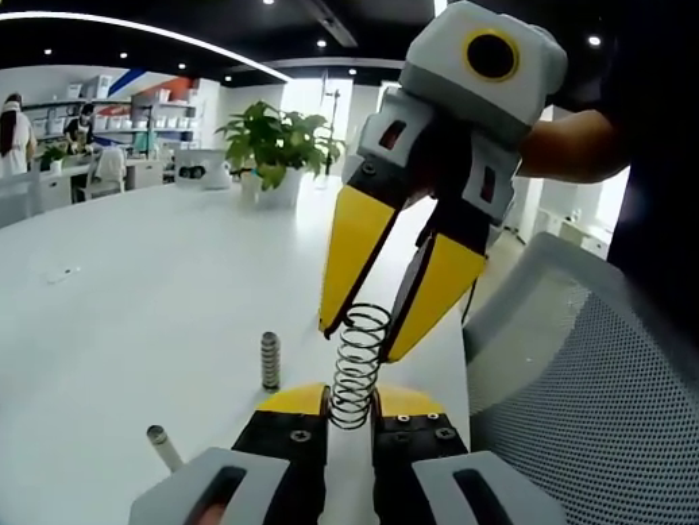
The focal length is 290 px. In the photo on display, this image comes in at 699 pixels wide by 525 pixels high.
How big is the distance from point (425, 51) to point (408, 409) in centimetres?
15.5

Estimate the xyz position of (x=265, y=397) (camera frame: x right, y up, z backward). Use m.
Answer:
(-0.071, -0.113, -0.214)

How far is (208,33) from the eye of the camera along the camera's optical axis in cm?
320.3

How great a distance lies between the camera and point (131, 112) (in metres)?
2.575

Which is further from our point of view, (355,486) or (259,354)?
(259,354)

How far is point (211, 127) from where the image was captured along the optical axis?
5289mm

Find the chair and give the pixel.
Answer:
(605, 404)

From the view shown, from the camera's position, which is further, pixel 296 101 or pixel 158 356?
pixel 296 101

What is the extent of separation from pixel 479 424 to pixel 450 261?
0.775 feet

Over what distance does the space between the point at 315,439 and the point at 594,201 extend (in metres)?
4.513

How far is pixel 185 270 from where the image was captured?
393mm

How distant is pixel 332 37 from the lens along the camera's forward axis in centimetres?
372.2

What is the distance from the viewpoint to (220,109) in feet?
17.792

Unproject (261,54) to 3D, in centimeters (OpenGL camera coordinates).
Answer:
(-178.4, 407.0, -434.6)

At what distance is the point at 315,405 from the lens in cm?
9.2

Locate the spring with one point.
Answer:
(358, 363)

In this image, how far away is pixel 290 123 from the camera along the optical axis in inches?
29.84

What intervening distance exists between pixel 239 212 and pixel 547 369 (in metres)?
0.767

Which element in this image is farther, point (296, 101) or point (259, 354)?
point (296, 101)
